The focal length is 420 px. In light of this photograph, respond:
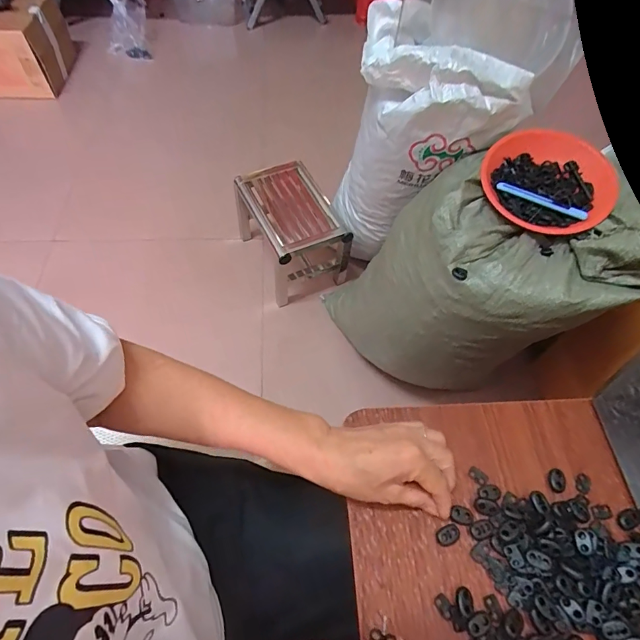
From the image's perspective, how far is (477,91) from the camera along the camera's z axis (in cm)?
65.1

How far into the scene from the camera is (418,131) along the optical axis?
0.698 metres

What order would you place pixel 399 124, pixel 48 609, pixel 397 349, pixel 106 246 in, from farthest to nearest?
pixel 106 246 → pixel 397 349 → pixel 399 124 → pixel 48 609

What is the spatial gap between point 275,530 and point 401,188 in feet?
2.132

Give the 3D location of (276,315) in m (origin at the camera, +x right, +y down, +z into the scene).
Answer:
(-0.115, -0.013, 1.108)

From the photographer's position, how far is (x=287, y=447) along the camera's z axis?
35.0cm

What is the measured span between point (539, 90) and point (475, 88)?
17.3 centimetres

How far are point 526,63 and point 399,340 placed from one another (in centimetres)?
54.3

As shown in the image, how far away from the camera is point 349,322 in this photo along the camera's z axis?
3.331ft

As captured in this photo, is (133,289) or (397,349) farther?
(133,289)

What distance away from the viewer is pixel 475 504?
0.386 m

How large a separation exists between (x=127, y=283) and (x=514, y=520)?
1328 mm

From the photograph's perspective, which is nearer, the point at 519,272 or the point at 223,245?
the point at 519,272

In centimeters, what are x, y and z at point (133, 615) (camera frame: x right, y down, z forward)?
(-12.0, 19.2, 26.9)

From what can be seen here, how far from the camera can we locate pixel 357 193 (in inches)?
37.69

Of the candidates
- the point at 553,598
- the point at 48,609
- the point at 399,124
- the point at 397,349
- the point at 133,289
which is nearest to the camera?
the point at 48,609

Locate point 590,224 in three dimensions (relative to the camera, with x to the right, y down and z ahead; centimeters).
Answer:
(40.1, -14.2, 61.8)

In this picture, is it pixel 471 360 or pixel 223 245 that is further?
pixel 223 245

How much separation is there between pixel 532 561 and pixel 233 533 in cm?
27.5

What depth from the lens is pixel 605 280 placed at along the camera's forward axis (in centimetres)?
58.4

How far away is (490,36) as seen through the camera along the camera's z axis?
82.3 centimetres

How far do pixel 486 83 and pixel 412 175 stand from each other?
187 millimetres

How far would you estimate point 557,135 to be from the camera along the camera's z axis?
685mm
